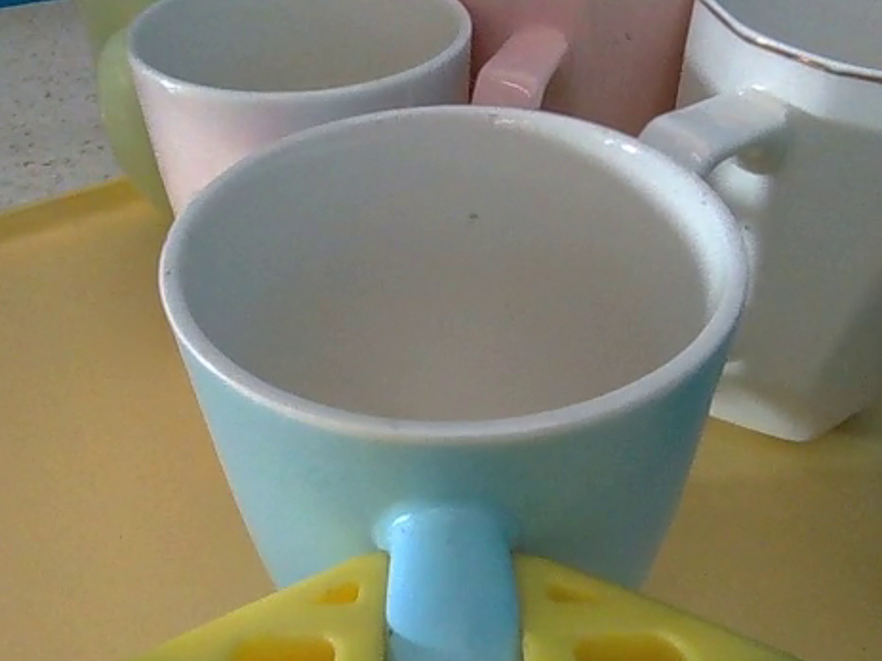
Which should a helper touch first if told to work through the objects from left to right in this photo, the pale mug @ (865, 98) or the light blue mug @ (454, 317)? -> The light blue mug.
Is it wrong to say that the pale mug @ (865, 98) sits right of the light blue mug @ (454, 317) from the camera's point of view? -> No.
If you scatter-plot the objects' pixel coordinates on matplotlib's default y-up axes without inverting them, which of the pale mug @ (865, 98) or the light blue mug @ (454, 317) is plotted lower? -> The pale mug.
